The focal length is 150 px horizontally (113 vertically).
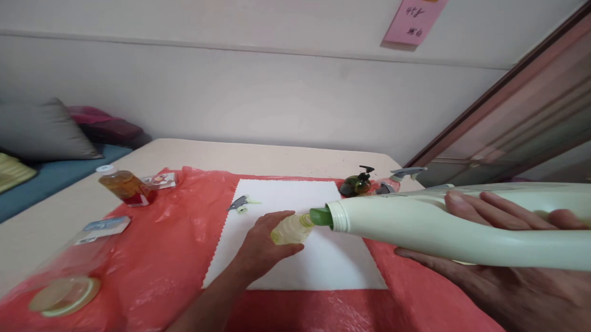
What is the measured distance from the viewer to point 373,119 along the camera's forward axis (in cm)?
82.4

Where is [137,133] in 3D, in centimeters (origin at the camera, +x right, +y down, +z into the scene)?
(-75.9, -21.1, 63.7)

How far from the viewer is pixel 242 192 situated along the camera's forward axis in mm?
495

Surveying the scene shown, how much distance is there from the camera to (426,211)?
172 millimetres

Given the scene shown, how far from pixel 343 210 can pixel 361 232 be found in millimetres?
38

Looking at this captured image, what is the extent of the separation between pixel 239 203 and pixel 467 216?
44.6 centimetres

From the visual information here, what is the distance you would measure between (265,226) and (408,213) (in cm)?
19.0

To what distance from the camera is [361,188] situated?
1.788 feet

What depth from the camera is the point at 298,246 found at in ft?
0.812

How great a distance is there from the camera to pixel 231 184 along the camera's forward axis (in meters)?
0.521

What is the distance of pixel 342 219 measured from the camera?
0.704ft

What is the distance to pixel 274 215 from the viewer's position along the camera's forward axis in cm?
26.4

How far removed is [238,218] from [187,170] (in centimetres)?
31.6

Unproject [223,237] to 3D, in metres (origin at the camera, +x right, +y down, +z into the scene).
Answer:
(-0.184, 0.244, 0.362)

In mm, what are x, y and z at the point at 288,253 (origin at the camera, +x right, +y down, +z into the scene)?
(-12, 179, 229)

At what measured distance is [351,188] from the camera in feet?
1.823

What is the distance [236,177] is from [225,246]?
0.299 metres
